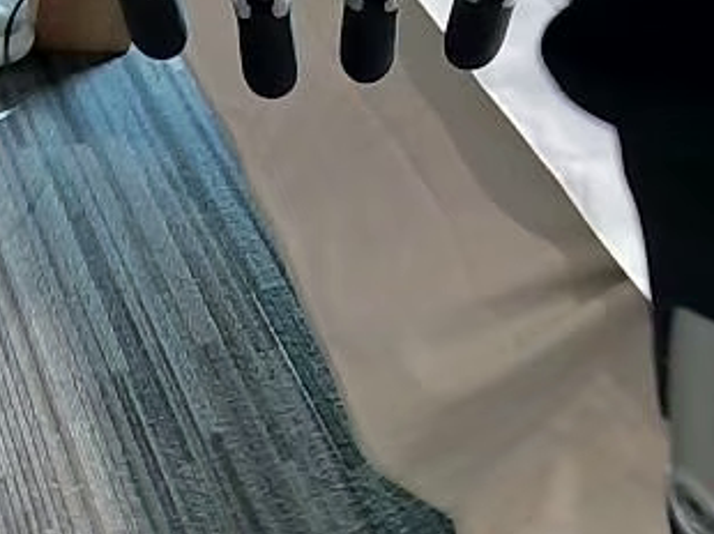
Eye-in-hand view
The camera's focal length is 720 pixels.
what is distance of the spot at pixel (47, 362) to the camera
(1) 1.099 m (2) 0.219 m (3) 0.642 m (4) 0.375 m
(3) 0.642 m
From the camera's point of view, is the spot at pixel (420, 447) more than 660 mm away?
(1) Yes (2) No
(2) No
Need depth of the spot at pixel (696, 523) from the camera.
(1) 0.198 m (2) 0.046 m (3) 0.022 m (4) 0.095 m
(4) 0.095 m
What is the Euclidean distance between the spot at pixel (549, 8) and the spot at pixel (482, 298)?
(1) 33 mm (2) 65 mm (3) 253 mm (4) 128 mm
(4) 128 mm
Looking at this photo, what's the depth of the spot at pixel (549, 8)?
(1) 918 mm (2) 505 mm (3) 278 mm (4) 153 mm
(3) 278 mm
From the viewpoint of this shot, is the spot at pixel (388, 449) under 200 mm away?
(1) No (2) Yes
(1) No
